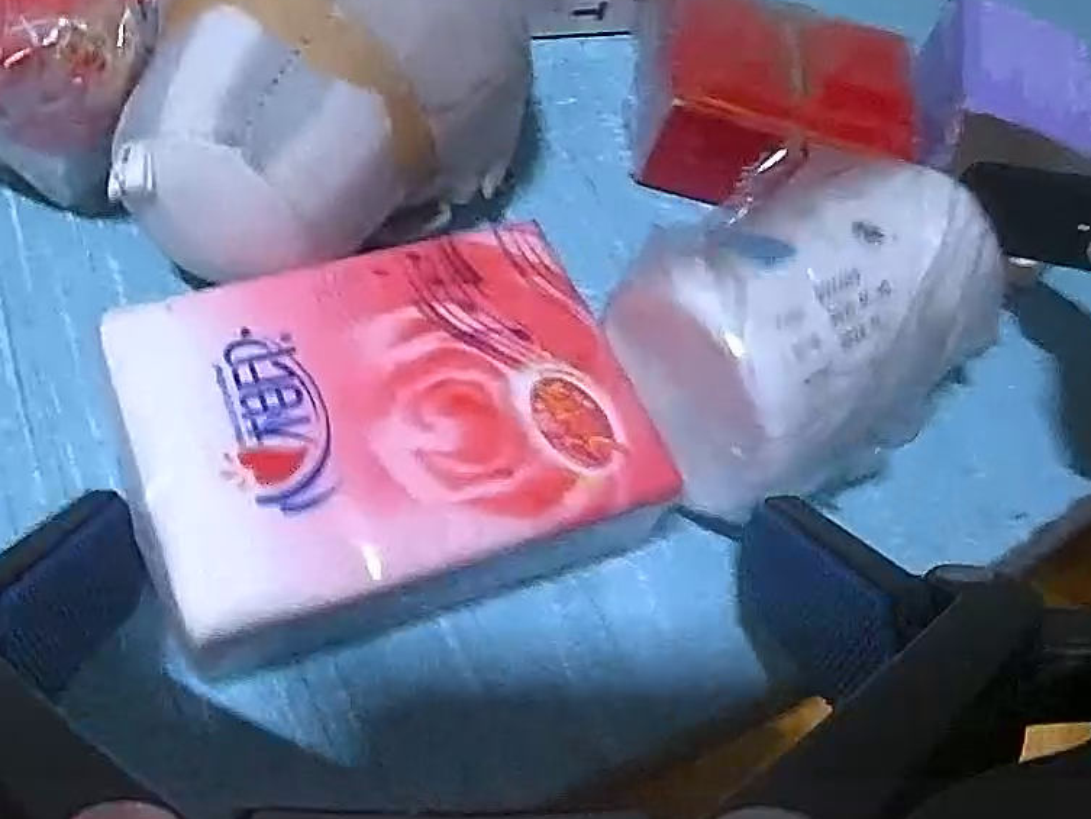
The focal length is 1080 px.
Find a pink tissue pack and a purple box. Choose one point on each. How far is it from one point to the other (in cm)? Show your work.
Pink tissue pack: at (387, 437), depth ≈ 14.0 cm
Purple box: at (1007, 83), depth ≈ 19.9 cm
Offset across the image ≈ 13.8 cm
Depth offset = 19.9 - 14.0 = 5.9 cm
Distance = √(offset across the image² + depth offset²) = √(13.8² + 5.9²) = 15.0 cm
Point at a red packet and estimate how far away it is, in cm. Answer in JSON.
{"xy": [742, 77], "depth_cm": 20.7}
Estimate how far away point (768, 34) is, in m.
0.219
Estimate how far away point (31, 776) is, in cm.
6.5
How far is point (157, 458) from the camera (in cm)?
13.5
